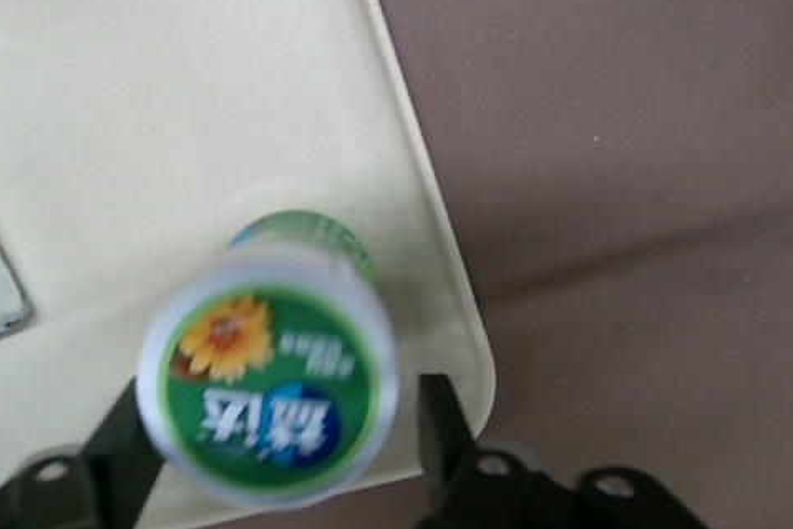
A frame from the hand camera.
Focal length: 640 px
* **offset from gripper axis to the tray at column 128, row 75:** 5.9 cm left, 7.9 cm up
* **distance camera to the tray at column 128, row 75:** 21.0 cm
